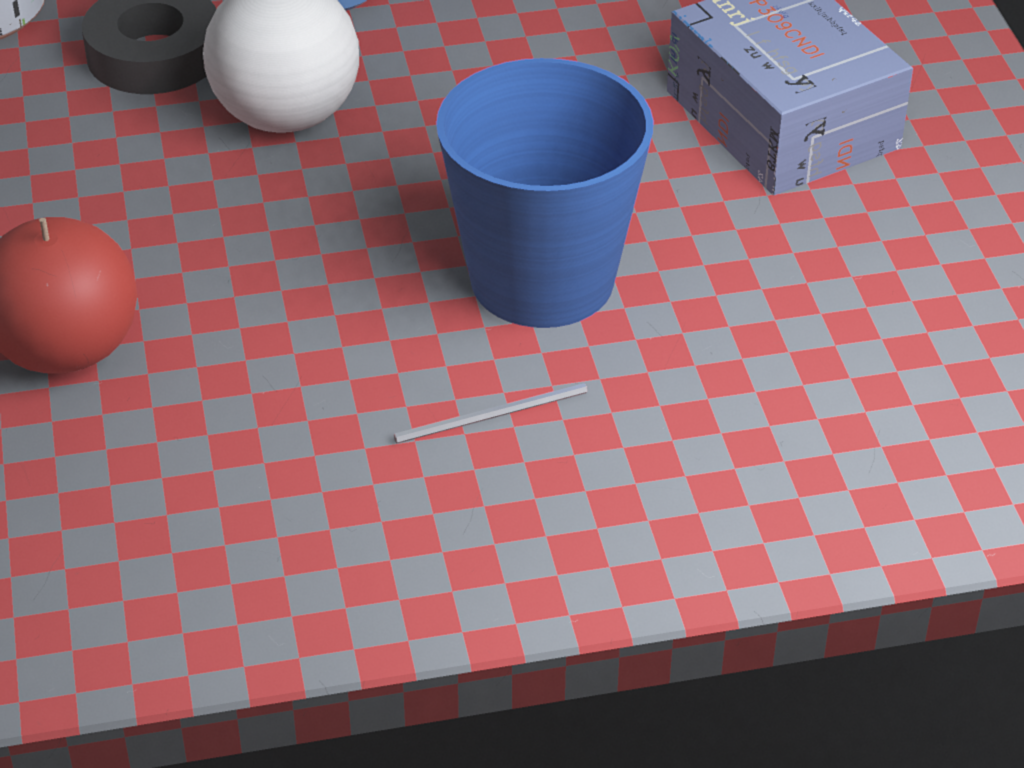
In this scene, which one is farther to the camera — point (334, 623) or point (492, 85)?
point (492, 85)

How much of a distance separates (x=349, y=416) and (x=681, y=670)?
17.6 cm

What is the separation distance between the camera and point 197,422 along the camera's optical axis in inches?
36.71

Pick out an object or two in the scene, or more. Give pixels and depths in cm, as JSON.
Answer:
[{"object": "ball", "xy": [281, 61], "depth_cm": 102.1}, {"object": "box", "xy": [788, 86], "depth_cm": 102.0}]

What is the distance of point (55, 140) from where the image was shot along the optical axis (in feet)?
3.500

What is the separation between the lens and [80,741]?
82.3 centimetres

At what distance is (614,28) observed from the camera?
1133 mm

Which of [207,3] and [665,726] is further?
[665,726]

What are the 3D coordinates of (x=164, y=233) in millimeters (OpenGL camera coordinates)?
(-155, 67, -1019)

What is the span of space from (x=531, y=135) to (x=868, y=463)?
20.6 centimetres

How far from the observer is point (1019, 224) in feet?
3.361

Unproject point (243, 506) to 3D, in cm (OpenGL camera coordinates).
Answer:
(-10.6, -4.8, -89.9)

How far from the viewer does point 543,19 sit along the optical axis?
3.735 ft

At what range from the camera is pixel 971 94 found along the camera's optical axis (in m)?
1.094

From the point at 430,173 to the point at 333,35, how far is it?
77 mm

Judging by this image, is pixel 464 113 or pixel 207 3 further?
pixel 207 3

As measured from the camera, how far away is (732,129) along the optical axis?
1.050m

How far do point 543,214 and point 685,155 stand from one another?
0.163 metres
